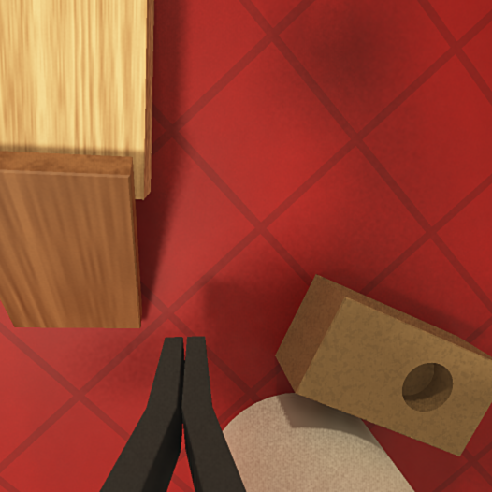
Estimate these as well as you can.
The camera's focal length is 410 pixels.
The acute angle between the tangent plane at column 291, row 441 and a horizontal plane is 90 degrees.
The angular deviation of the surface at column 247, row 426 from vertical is 0 degrees.
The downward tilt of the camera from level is 75 degrees.
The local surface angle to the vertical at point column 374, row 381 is 90 degrees.
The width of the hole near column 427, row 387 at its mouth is 19 mm.
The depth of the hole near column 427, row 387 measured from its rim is 11 mm.
